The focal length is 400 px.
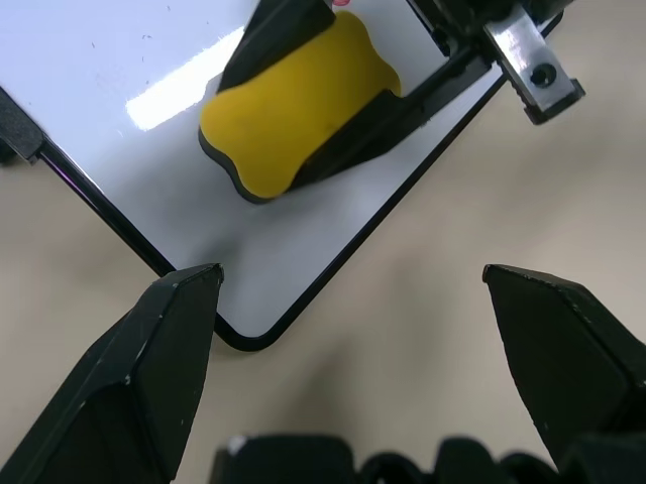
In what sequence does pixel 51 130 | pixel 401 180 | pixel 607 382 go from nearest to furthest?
pixel 607 382 < pixel 51 130 < pixel 401 180

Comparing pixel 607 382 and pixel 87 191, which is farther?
pixel 87 191

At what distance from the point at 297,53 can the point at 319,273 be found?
0.075 meters

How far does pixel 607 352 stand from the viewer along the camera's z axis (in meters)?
0.063

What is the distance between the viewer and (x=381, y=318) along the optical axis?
154mm

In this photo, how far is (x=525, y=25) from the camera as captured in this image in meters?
0.105

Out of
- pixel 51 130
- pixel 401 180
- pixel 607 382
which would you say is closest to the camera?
pixel 607 382

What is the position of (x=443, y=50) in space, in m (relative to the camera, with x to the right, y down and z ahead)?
(0.038, -0.062, 0.126)

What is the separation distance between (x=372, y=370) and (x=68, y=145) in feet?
0.401

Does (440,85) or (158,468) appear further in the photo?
(440,85)

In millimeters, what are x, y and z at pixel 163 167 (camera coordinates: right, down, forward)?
(-50, -24, 124)

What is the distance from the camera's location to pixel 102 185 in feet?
0.376

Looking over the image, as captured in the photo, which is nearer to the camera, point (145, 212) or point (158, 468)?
point (158, 468)

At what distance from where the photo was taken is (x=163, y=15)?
12.6cm

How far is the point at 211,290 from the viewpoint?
98 mm

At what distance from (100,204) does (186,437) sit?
0.236ft

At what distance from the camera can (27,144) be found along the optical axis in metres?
0.105

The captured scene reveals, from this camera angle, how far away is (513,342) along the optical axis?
0.300 ft

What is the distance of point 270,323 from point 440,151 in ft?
0.356

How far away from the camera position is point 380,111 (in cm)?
11.6

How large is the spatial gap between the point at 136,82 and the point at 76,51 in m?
0.017

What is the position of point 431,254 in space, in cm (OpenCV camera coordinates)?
(4.5, 0.5, 16.6)

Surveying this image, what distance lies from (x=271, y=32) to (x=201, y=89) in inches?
1.18
